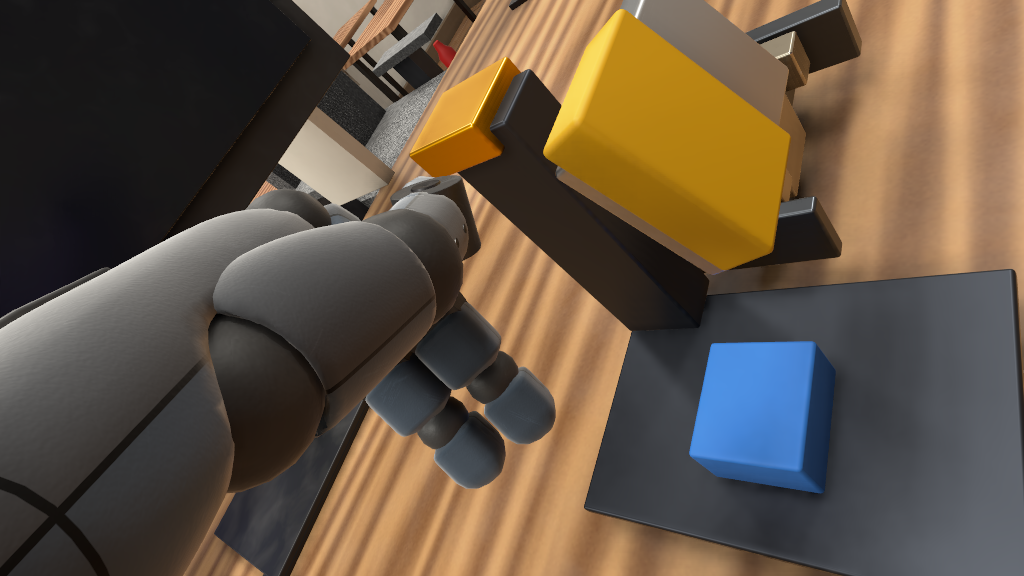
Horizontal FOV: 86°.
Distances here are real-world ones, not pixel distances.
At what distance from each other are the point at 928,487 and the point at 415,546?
0.349m

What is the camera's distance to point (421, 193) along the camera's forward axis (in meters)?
0.120

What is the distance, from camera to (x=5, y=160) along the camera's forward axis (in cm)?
47.1

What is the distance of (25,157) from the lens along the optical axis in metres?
0.480

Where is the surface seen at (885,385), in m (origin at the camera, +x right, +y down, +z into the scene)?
(0.166, 0.043, 0.245)

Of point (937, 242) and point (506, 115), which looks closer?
point (506, 115)

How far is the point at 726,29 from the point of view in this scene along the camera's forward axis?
0.582 feet

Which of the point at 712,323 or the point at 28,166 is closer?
the point at 712,323

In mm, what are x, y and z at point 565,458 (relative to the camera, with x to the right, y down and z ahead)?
(37, 119, 384)

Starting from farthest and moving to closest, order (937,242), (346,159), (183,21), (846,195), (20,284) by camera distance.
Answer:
(346,159) > (183,21) > (20,284) > (846,195) > (937,242)

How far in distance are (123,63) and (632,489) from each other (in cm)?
60.2

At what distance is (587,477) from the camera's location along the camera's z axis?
0.363 m

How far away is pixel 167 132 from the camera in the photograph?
55.8 centimetres

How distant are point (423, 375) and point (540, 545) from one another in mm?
264

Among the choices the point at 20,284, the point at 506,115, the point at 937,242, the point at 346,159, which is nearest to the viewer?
the point at 506,115

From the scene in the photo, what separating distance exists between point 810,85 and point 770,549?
0.344 m

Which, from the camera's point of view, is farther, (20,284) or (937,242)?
(20,284)

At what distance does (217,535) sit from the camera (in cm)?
65.2

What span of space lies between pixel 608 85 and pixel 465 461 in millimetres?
99

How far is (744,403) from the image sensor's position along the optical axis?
0.827ft

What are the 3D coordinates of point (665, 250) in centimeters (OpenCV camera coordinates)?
(8.6, -2.1, 30.8)

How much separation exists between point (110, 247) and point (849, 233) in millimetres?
609

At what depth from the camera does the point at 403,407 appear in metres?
0.142
